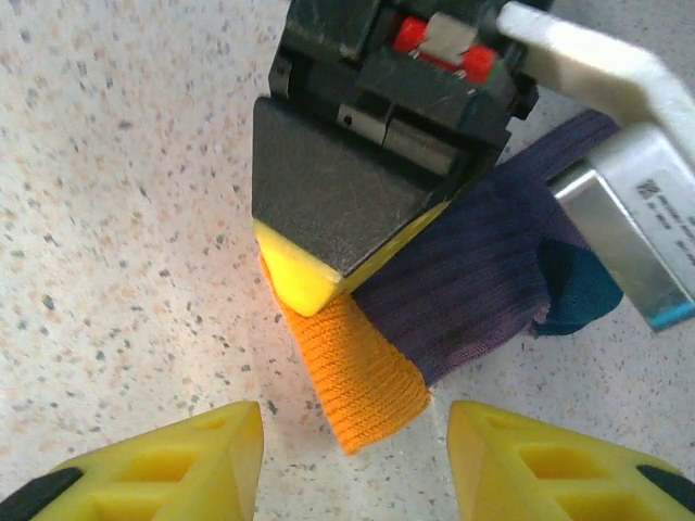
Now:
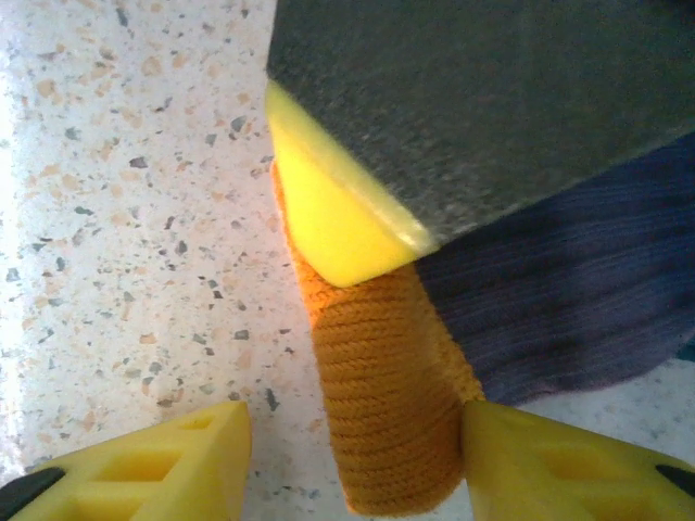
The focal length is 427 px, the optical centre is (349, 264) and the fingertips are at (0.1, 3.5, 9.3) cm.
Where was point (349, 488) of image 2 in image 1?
[341, 434]
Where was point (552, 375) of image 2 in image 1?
[454, 352]
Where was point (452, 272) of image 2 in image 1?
[379, 301]
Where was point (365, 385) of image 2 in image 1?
[335, 366]
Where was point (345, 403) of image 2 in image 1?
[326, 380]
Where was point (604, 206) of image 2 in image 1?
[461, 246]
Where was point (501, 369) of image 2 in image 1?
[423, 355]
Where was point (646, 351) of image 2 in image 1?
[505, 325]
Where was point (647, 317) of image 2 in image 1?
[501, 306]
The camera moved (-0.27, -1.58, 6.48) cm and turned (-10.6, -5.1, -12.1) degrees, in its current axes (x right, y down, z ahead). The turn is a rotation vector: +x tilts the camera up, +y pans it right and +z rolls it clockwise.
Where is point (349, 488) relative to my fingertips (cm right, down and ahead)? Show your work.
In image 1: (341, 434)
Lens distortion: small
Without the rotation = (341, 434) rotated by (10.6, 5.1, 12.1) degrees = (353, 347)
Shift in y = 347 - 488 = -141 px
Pixels from centre = 347 - 264 = 83 px
Depth = (focal length * move down - pixels from centre * move ahead) / shift = (427 * (-1.58) - 83 * 6.48) / (-141) = (-674.66 - 537.84) / (-141) = -1212.5 / (-141) = 8.6 cm
Right of the camera = (x - centre x) * depth / focal length = (349 - 349) * 8.6 / 427 = 0.0 cm
Down from the camera = (y - centre y) * depth / focal length = (488 - 264) * 8.6 / 427 = 4.5 cm
Offset = (right, down, depth) - fingertips = (0.0, 4.5, 8.6) - (0.1, 3.5, 9.3) = (-0.1, 1.0, -0.7) cm
Between the fingers? yes
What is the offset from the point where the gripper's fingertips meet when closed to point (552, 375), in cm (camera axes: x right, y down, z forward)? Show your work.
In image 1: (454, 352)
Lens distortion: small
Without the rotation = (454, 352) rotated by (10.6, 5.1, 12.1) degrees = (479, 297)
Shift in y = 297 - 375 = -78 px
Pixels from centre = 297 - 264 = 33 px
Depth = (focal length * move down - pixels from centre * move ahead) / shift = (427 * (-1.58) - 33 * 6.48) / (-78) = (-674.66 - 213.84) / (-78) = -888.5 / (-78) = 11.4 cm
Right of the camera = (x - centre x) * depth / focal length = (552 - 349) * 11.4 / 427 = 5.4 cm
Down from the camera = (y - centre y) * depth / focal length = (375 - 264) * 11.4 / 427 = 3.0 cm
Offset = (right, down, depth) - fingertips = (5.4, 3.0, 11.4) - (0.1, 3.5, 9.3) = (5.3, -0.5, 2.1) cm
Between the fingers? no
